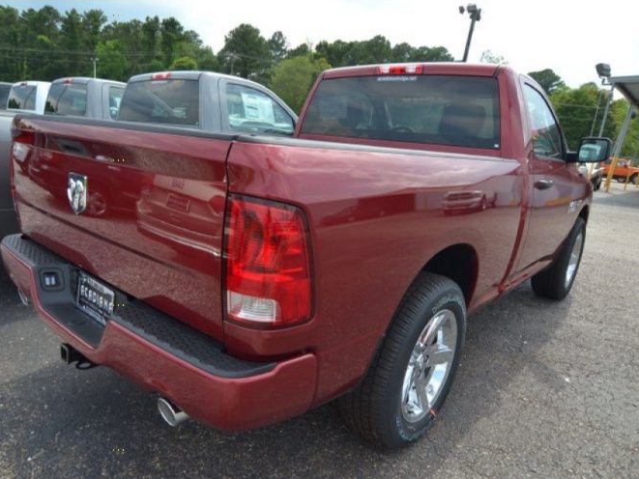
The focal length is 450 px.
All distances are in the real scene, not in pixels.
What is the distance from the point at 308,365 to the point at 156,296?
66 cm

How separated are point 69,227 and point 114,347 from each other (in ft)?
2.47

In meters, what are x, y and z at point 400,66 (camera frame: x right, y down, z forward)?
(0.58, -1.24, 3.32)

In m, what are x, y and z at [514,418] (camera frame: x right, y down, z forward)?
(1.12, 1.03, 2.60)

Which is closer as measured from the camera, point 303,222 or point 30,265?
point 303,222

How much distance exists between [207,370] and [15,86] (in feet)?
32.7

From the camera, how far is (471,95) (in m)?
2.99

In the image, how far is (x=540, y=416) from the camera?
2.64 meters

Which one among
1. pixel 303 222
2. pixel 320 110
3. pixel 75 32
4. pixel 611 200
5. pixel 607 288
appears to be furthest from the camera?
pixel 75 32

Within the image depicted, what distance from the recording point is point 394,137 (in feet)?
10.5

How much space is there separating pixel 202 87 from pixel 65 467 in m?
4.31

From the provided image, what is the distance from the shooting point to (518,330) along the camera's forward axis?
3.82 metres

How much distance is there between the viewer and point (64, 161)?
2001 mm

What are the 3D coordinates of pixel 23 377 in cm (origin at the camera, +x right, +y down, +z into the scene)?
(-176, 82, 261)

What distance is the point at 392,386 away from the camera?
1.95m

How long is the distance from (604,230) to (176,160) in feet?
33.3

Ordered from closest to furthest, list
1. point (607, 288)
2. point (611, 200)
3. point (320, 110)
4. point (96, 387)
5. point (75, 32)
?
point (96, 387), point (320, 110), point (607, 288), point (611, 200), point (75, 32)

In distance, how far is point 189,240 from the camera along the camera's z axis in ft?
4.88

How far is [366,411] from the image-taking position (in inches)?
77.7

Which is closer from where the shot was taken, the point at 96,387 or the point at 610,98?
the point at 96,387

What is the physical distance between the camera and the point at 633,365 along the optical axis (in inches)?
133

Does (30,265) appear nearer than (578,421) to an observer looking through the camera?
Yes

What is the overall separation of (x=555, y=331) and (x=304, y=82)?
63.8 meters
